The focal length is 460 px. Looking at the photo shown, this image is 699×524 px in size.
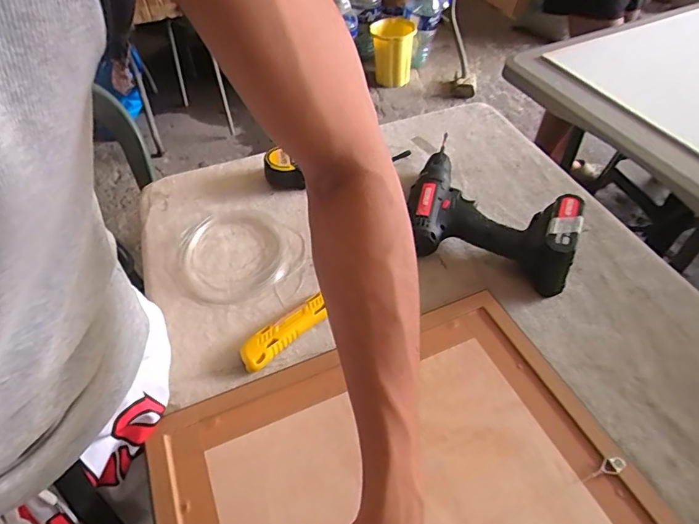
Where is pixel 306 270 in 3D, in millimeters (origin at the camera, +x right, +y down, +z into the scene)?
(-55, 11, 590)

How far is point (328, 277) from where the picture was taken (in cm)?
31.8

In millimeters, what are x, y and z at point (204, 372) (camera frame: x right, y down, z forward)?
(-154, 118, 494)

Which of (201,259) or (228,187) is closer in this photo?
(201,259)

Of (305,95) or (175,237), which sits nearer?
(305,95)

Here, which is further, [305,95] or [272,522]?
[272,522]

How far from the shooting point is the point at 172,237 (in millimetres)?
632

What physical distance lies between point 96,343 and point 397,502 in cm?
25.4

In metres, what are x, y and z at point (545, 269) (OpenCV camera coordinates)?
(0.221, 0.008, 0.520)

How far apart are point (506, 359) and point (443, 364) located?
6.4 centimetres

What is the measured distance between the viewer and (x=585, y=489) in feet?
1.275

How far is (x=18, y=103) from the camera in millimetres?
172

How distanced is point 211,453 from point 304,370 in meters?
0.115

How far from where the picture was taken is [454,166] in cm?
71.8

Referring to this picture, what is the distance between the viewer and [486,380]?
46.2cm

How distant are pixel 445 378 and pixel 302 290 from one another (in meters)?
0.204

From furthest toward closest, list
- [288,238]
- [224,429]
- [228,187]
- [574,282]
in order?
1. [228,187]
2. [288,238]
3. [574,282]
4. [224,429]

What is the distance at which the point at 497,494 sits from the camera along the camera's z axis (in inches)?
15.22

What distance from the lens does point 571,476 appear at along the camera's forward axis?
396mm

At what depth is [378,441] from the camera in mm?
293

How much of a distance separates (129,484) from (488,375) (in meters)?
0.367

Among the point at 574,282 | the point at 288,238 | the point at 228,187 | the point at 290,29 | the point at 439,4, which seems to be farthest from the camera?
the point at 439,4

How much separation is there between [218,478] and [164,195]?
1.446ft
